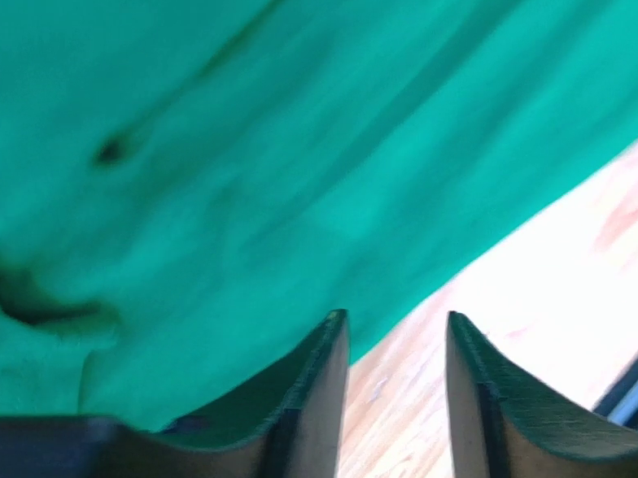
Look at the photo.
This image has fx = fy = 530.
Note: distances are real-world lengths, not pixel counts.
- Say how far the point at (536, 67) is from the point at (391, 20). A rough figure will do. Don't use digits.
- Six centimetres
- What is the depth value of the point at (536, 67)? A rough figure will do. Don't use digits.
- Eighteen centimetres
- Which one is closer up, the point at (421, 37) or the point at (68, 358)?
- The point at (421, 37)
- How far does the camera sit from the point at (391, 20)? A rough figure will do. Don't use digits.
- Seventeen centimetres
